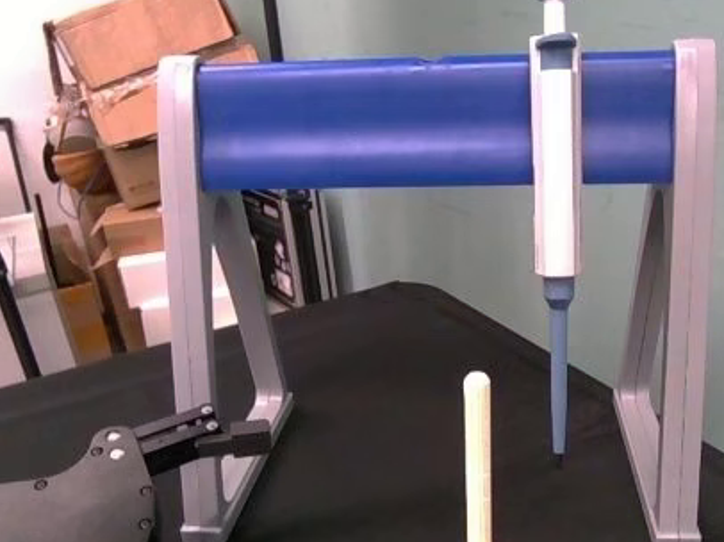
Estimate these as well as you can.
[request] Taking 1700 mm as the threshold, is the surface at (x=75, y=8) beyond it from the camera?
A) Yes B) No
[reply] A
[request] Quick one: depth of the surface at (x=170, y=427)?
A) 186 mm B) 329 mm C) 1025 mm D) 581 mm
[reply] B
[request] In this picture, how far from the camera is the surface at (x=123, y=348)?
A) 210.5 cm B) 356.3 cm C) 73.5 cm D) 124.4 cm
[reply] A
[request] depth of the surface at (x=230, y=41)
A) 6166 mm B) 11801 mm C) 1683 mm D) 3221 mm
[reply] C
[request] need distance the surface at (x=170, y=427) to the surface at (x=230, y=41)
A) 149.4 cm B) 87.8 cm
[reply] A
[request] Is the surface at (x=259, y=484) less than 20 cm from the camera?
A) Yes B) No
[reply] B
